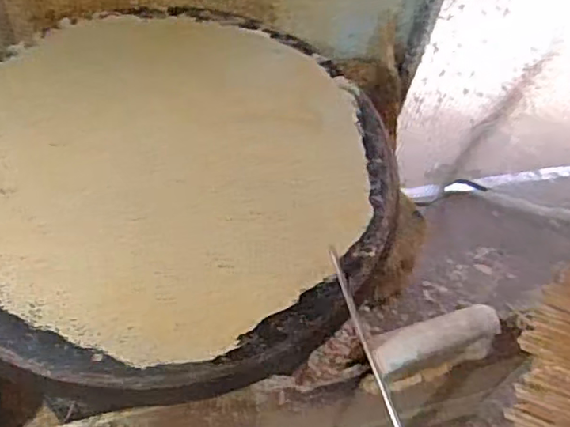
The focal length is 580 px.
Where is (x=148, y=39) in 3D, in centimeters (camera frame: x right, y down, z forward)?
(-21.6, -26.6, 88.1)

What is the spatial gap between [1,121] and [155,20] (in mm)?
288

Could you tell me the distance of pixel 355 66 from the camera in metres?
1.215

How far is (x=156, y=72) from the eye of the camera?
87.5 centimetres

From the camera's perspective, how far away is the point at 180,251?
0.672m

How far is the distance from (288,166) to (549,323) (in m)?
0.365

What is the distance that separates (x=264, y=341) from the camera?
2.037 ft

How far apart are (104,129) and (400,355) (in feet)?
1.650

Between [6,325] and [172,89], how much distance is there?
17.64 inches

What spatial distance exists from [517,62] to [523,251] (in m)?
0.614

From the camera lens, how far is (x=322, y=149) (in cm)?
84.1

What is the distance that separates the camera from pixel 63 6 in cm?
95.4

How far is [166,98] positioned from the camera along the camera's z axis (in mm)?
871

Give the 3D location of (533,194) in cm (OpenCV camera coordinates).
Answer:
(61.6, -4.1, 167.6)

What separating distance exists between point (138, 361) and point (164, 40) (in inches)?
20.60

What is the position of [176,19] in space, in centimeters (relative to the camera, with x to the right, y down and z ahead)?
(-17.4, -29.7, 89.6)

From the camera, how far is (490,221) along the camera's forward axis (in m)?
1.681

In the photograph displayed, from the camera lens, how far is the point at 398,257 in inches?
58.76
